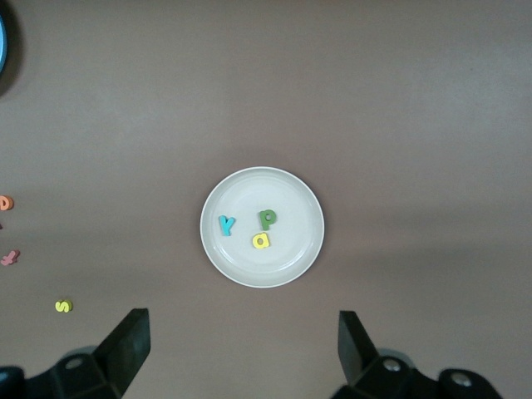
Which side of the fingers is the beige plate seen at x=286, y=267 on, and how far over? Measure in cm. Right 4.5 cm
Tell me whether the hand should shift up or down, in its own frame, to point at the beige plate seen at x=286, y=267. Down
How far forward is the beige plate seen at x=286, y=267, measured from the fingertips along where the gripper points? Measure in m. 0.362 m
